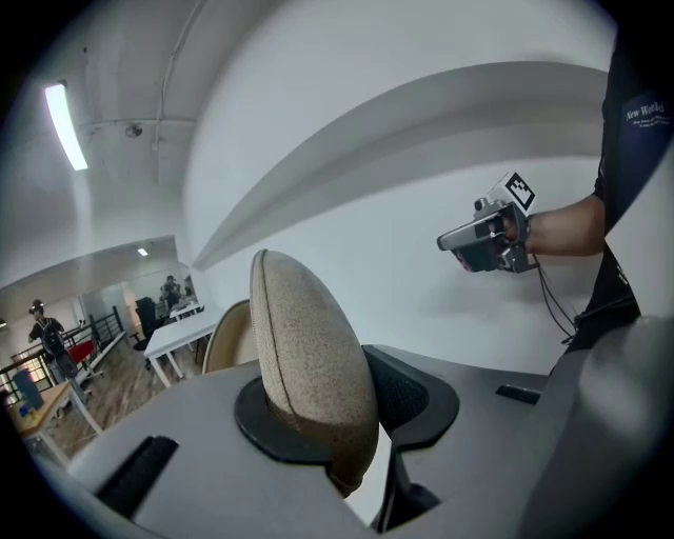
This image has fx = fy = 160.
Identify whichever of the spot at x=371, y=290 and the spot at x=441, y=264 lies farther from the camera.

the spot at x=371, y=290

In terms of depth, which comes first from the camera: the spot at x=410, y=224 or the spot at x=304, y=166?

the spot at x=410, y=224

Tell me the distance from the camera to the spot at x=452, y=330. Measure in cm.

~41.3 cm

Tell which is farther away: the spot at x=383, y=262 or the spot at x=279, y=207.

the spot at x=279, y=207

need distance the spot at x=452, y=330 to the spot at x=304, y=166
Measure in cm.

~71.2 cm

